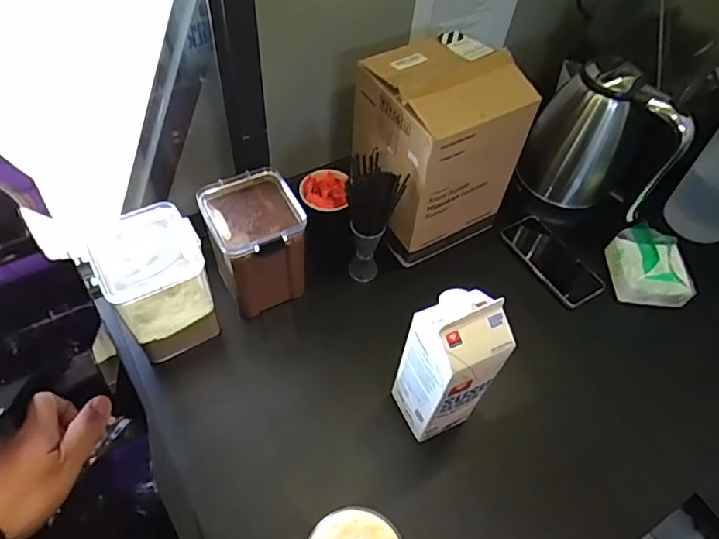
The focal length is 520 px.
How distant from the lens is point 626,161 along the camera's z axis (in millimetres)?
730

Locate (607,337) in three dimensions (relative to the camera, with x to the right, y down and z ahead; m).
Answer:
(0.359, 0.098, 0.747)

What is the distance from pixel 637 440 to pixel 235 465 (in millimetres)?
522

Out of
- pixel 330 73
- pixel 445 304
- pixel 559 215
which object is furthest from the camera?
pixel 559 215

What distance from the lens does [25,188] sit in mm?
483

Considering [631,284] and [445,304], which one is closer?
[445,304]

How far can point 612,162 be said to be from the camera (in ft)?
2.446

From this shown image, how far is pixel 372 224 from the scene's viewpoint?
666mm

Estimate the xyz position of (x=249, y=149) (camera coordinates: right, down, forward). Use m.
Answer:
(-0.142, -0.155, 0.667)

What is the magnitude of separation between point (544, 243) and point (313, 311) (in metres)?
0.447

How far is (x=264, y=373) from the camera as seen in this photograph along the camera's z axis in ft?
2.228

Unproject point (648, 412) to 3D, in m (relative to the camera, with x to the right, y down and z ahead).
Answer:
(0.380, 0.188, 0.679)

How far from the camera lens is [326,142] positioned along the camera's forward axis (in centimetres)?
82.5

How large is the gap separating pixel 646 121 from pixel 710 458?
0.433m

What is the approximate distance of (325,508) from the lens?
0.589m

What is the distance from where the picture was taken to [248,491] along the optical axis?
58.9cm

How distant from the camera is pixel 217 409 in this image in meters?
0.633

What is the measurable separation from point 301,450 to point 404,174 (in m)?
0.365

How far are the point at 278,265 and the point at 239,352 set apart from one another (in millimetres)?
137

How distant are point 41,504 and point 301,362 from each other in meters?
0.372

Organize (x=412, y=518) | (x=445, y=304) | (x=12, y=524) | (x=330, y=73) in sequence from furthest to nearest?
(x=330, y=73), (x=412, y=518), (x=445, y=304), (x=12, y=524)

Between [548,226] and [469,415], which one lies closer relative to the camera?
[469,415]

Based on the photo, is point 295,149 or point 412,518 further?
point 295,149
